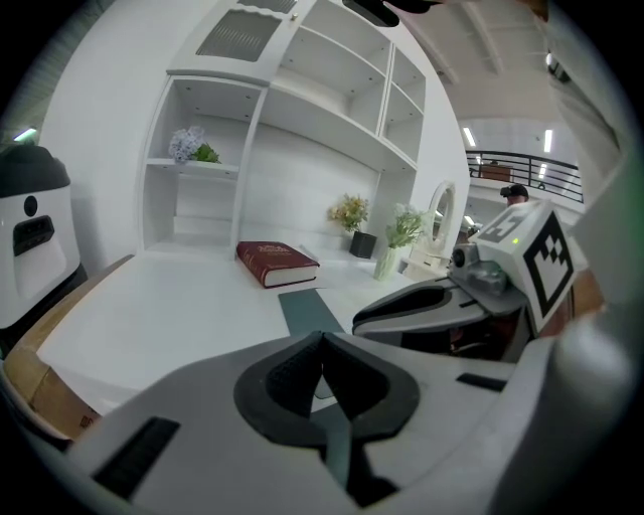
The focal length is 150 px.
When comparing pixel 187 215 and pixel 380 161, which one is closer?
pixel 187 215

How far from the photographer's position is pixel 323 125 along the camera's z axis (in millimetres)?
446

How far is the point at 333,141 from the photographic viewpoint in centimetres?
56.0

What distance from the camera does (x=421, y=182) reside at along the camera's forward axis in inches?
39.12

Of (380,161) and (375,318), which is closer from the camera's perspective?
(375,318)

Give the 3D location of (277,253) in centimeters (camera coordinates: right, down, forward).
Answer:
(-12.3, -1.4, 41.6)

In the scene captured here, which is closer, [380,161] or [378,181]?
[380,161]

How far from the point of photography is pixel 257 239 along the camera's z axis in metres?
0.633

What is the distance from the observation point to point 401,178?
2.229 feet

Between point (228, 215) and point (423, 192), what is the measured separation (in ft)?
4.446

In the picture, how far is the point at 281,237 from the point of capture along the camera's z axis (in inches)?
26.80

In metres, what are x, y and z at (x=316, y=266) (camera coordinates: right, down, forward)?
(-0.013, 0.020, 0.410)

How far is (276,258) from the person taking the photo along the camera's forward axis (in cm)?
38.6

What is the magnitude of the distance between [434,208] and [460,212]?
946 mm

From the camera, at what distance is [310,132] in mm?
514

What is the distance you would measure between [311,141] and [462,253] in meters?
0.734

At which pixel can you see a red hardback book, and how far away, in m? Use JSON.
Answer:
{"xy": [278, 264], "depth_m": 0.348}

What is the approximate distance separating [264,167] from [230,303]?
560 mm
